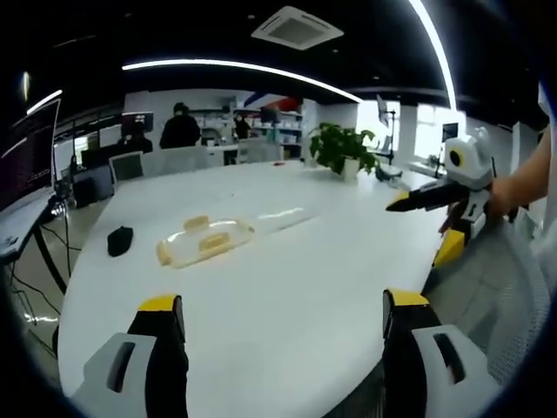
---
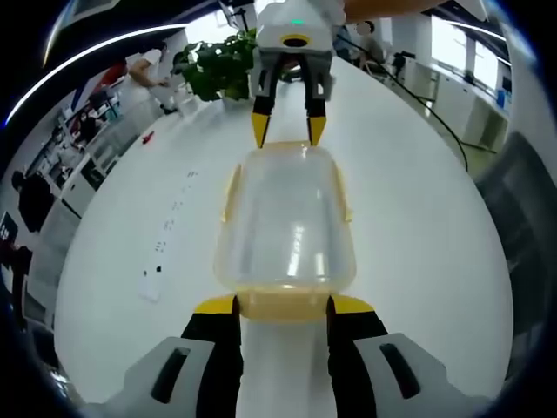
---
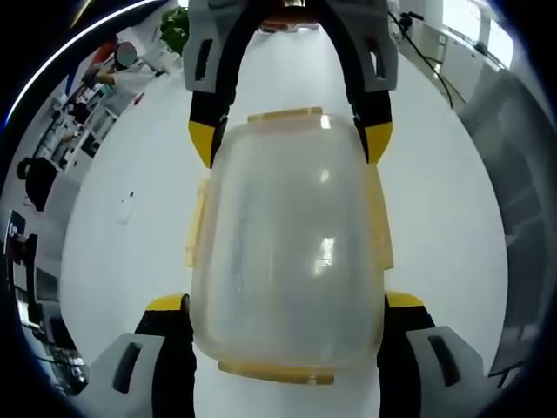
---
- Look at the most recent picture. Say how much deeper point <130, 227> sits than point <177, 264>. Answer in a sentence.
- Depth difference is 0.04 meters.
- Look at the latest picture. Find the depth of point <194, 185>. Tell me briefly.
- Looks like 0.22 meters.
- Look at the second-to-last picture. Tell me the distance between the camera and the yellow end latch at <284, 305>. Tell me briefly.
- Roughly 0.11 meters.
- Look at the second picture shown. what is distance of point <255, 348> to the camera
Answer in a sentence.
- The camera is 0.15 meters from point <255, 348>.
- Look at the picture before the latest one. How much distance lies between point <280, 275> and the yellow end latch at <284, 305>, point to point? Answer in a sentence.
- The distance is about 0.07 meters.
